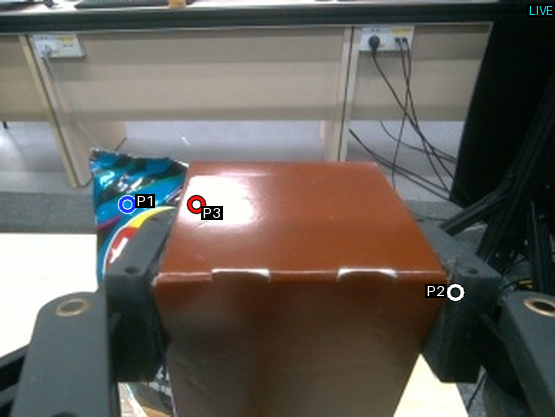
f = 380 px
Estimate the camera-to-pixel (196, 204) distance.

roughly 8.7 centimetres

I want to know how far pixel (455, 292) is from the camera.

roughly 7.3 centimetres

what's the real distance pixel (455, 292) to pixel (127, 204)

roughly 15.2 centimetres

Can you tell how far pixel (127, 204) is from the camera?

roughly 18.0 centimetres

